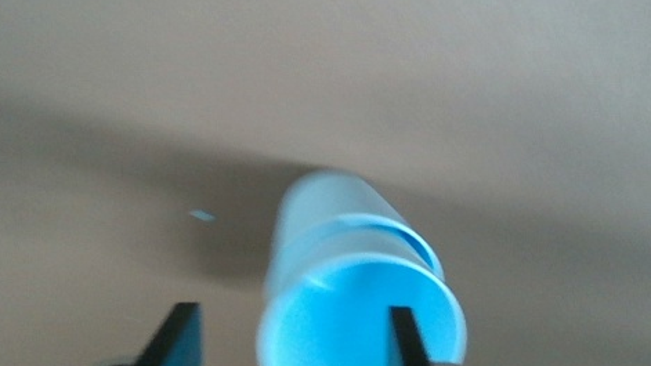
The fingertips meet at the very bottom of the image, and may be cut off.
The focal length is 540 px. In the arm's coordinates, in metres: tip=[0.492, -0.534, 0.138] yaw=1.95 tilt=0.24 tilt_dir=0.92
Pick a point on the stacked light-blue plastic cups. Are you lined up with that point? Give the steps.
Stacked light-blue plastic cups: at (348, 329)
Going straight down, the gripper lands at: (283, 267)
Offset right in the image ≈ 0.025 m
Offset up in the image ≈ -0.031 m
Image right, in the arm's axes = (cos(yaw), sin(yaw)) = (cos(1.95), sin(1.95)) = (-0.370, 0.929)
Image up, in the arm's axes = (-sin(yaw), cos(yaw)) = (-0.929, -0.370)
Move = offset right · image right + offset up · image up = 0.025 · (-0.370, 0.929) + (-0.031) · (-0.929, -0.370) = (0.020, 0.035) m
Target = tip + move = (0.492, -0.534) + (0.020, 0.035) = (0.512, -0.499) m
Distance to move = √(0.020² + 0.035²) = 0.040 m
Lined up (within 0.02 m)? 0.040 ≥ 0.02, so no
